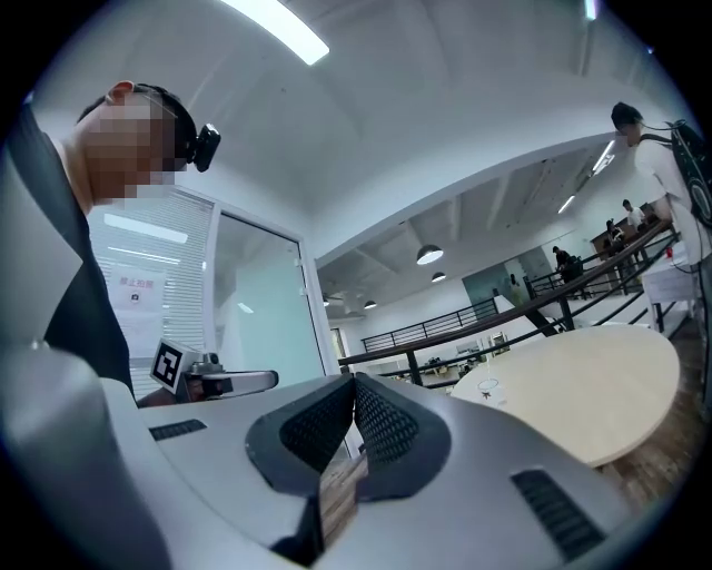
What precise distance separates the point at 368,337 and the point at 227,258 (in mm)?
7547

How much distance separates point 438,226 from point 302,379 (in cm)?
555.5

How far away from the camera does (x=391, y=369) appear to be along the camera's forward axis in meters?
7.24

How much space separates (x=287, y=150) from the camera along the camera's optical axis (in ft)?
5.96

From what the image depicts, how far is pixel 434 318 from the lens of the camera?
664.1cm

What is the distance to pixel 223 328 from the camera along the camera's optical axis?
0.92 m

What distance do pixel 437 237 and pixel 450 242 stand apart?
103.0 centimetres

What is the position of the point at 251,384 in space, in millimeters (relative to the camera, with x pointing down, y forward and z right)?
(144, 210, -157)

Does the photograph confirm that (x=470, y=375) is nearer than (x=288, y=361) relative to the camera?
Yes

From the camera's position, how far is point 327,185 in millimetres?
2135

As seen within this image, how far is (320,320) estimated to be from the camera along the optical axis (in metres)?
1.67

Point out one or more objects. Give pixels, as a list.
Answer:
- glass partition (256, 322)

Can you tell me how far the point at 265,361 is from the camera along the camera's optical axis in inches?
43.53

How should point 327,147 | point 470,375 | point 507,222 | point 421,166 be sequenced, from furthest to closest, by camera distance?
1. point 507,222
2. point 327,147
3. point 421,166
4. point 470,375

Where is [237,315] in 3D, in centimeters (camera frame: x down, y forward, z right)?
(18.8, 104.6, -84.5)

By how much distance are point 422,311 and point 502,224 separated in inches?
197.02

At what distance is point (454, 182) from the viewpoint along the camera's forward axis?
1264mm

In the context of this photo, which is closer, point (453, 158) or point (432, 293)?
point (453, 158)
